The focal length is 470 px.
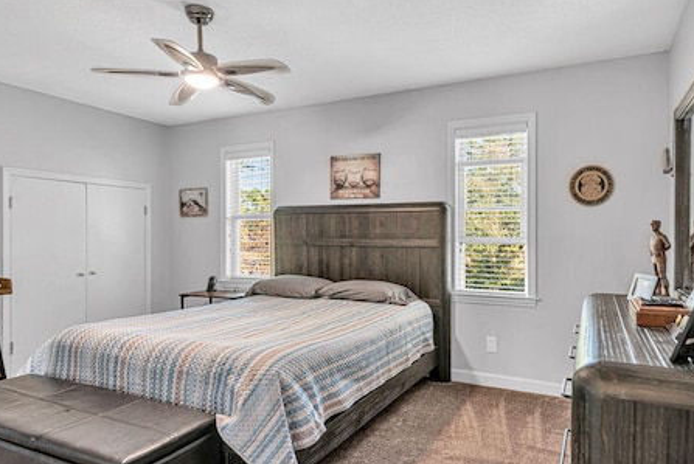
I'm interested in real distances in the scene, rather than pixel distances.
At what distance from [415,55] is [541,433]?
274 cm

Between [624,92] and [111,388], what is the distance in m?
3.81

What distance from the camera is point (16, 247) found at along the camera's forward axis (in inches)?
173

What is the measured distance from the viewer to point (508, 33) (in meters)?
3.08

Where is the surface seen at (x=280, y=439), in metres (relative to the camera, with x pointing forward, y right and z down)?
(1.96, -0.27, 0.87)

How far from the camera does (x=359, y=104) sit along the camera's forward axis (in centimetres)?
455

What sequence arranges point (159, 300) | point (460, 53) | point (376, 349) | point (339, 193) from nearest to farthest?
point (376, 349) → point (460, 53) → point (339, 193) → point (159, 300)

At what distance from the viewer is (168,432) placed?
6.12 feet

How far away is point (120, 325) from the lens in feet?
9.27

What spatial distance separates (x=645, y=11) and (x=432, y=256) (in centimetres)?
224

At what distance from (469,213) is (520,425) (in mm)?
1753

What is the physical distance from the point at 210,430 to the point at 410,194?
2791 millimetres

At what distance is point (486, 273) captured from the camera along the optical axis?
3.95m

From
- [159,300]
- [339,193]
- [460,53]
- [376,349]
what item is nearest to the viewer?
[376,349]

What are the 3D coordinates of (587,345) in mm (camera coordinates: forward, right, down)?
(1477, 784, 369)

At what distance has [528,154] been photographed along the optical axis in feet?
12.3

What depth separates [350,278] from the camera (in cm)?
445

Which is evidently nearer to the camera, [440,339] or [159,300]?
[440,339]

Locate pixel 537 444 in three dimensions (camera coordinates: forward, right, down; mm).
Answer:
(2765, 1168, 1299)

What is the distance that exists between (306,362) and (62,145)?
3818mm

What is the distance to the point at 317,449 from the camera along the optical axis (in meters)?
2.27

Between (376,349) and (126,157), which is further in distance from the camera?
(126,157)
